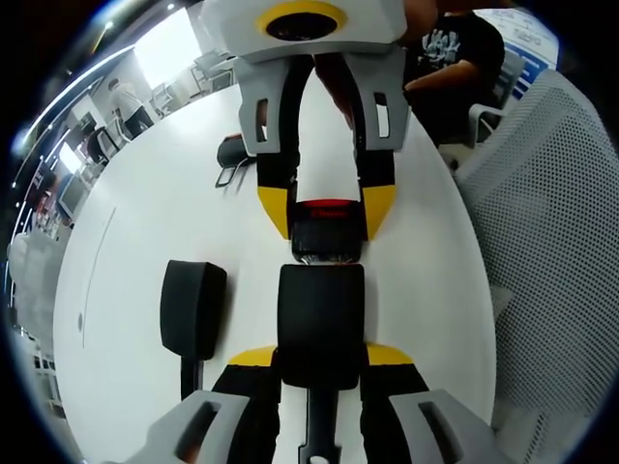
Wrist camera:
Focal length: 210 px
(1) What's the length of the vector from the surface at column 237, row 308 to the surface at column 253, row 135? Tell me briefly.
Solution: Best guess: 12.3 cm.
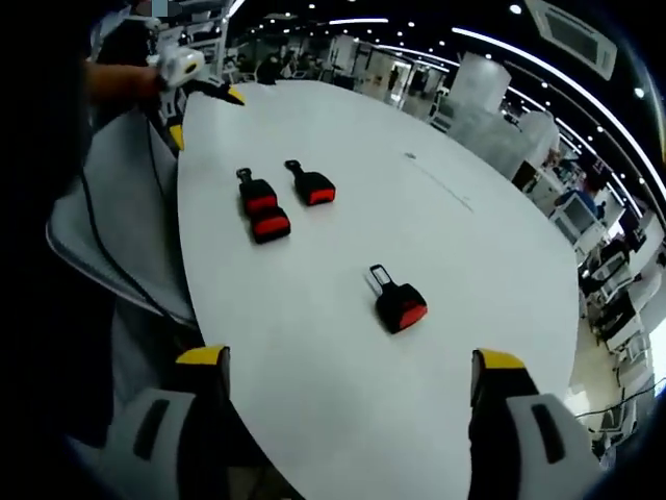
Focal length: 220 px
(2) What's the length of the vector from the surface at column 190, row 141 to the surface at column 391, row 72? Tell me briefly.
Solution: Best guess: 538.2 cm.
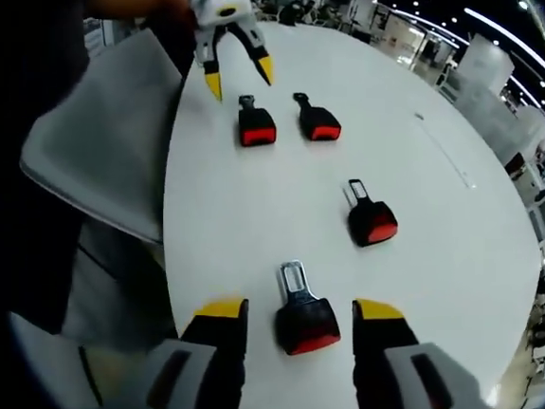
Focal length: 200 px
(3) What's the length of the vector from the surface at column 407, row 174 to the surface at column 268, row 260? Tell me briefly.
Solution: Best guess: 27.0 cm.
